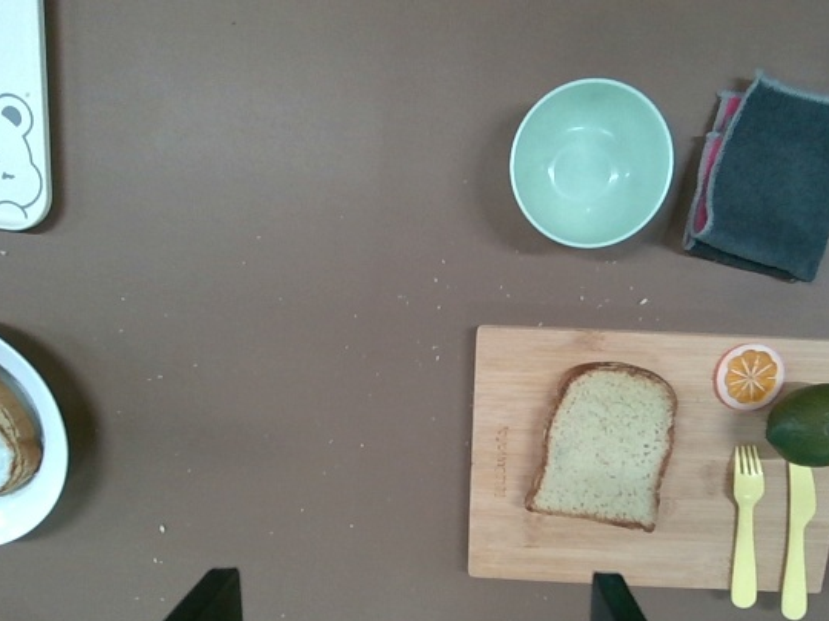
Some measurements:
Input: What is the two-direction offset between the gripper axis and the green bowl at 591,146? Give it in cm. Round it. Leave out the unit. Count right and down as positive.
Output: [12, -20]
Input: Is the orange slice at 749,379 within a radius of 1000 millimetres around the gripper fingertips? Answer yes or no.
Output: yes
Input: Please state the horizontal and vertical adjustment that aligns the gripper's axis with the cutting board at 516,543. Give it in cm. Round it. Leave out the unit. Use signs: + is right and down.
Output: [7, 14]
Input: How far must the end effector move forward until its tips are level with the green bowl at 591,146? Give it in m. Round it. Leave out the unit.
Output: 0.33
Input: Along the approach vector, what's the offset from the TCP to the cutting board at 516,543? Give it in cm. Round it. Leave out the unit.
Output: 37
